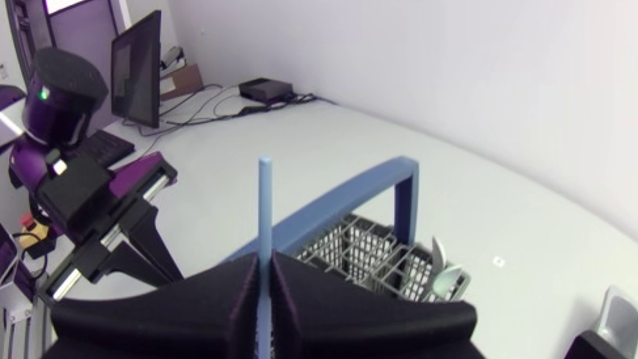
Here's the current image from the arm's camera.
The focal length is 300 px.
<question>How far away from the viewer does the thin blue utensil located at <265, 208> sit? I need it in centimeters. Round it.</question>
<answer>Maybe 10 centimeters.</answer>
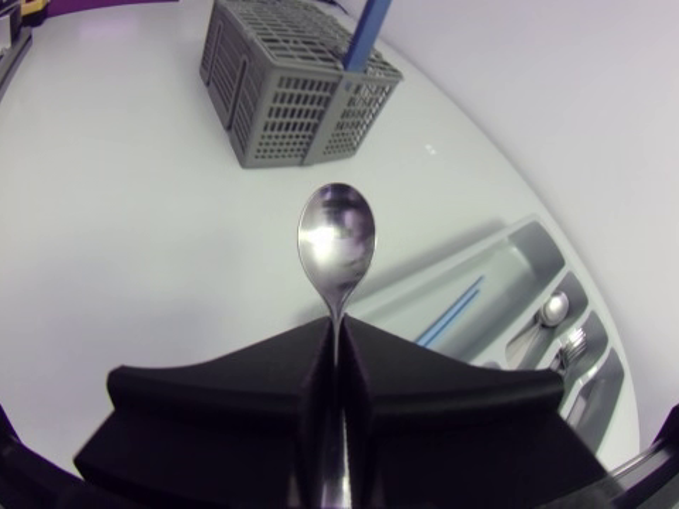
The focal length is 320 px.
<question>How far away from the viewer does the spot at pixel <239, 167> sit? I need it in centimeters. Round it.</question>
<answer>Maybe 30 centimeters.</answer>
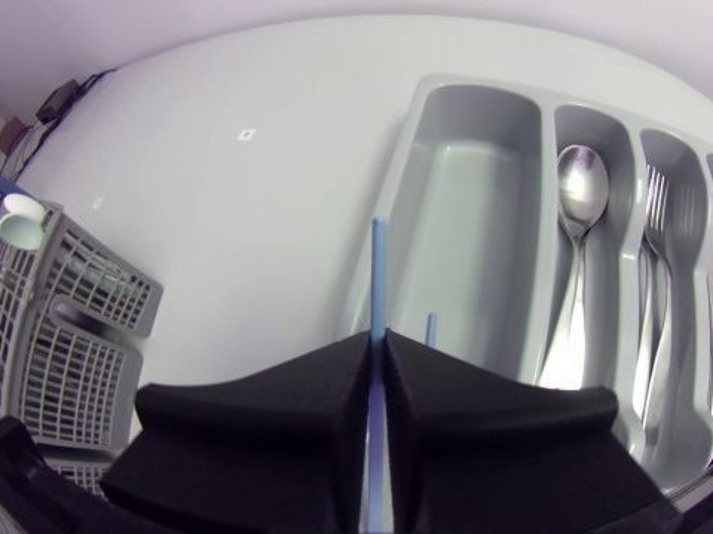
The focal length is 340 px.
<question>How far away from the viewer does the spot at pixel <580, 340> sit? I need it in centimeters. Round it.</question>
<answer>Maybe 16 centimeters.</answer>
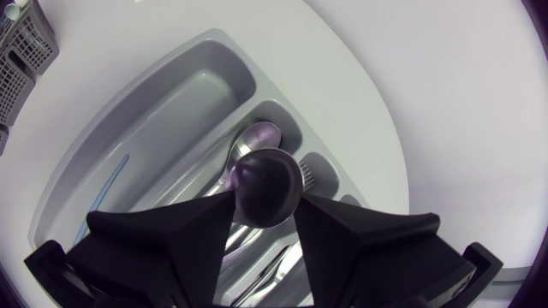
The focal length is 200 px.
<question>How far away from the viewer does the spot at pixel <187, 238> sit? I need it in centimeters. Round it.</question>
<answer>Maybe 6 centimeters.</answer>
